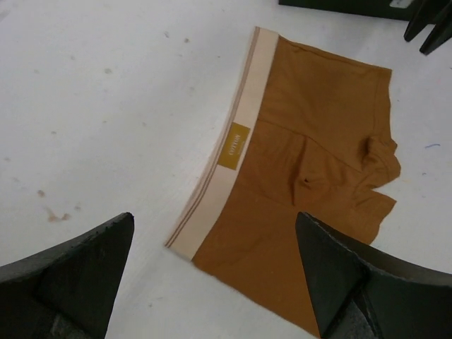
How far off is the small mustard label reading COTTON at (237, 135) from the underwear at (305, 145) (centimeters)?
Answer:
Around 8.6 centimeters
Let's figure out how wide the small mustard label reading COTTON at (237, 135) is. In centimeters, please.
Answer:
Around 2.2 centimeters
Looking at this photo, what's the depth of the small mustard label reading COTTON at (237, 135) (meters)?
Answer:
Around 0.340 meters
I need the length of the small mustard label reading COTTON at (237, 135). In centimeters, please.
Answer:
Around 5.7 centimeters
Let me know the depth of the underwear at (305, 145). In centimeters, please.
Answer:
Around 34.6 centimeters
